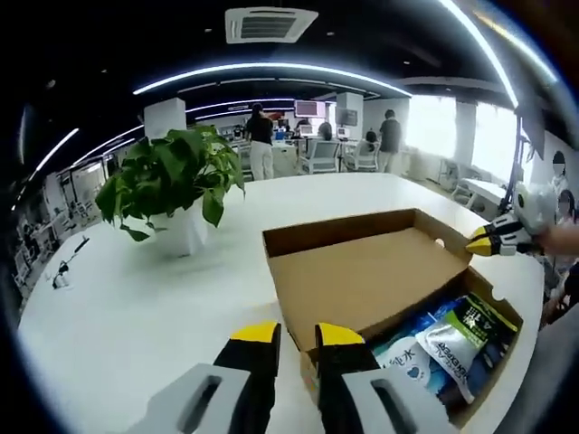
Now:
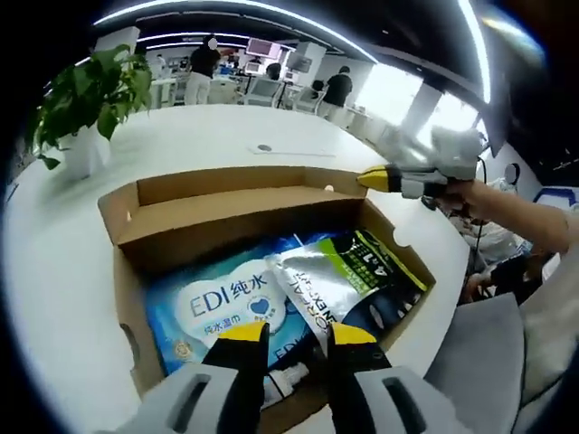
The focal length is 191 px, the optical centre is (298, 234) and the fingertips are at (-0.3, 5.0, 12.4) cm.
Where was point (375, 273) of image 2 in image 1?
[484, 328]
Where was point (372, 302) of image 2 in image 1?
[484, 351]
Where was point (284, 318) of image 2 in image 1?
[430, 377]
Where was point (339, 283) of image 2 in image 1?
[464, 343]
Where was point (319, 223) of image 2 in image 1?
[441, 296]
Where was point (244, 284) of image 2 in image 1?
[399, 358]
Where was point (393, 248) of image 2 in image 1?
[492, 303]
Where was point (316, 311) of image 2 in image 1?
[453, 367]
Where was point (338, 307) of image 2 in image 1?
[466, 361]
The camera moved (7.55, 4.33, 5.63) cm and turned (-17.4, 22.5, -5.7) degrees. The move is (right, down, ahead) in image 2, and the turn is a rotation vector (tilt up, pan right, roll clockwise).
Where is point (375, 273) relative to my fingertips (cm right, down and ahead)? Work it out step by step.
Same point in image 1: (484, 328)
Lens distortion: too large to triangulate
Estimated depth ≈ 19.2 cm
Right of the camera ≈ 8.3 cm
Down from the camera ≈ 4.2 cm
From the fingertips = (right, down, depth) − fingertips = (8.3, 4.2, 19.2) − (-0.3, 5.0, 12.4) = (8.6, -0.8, 6.8) cm
Between the fingers? no
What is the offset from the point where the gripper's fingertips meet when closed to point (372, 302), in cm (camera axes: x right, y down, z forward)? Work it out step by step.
Same point in image 1: (484, 351)
Lens distortion: too large to triangulate
Estimated depth ≈ 16.3 cm
Right of the camera ≈ 6.9 cm
Down from the camera ≈ 6.4 cm
From the fingertips = (right, down, depth) − fingertips = (6.9, 6.4, 16.3) − (-0.3, 5.0, 12.4) = (7.2, 1.4, 3.9) cm
Between the fingers? no
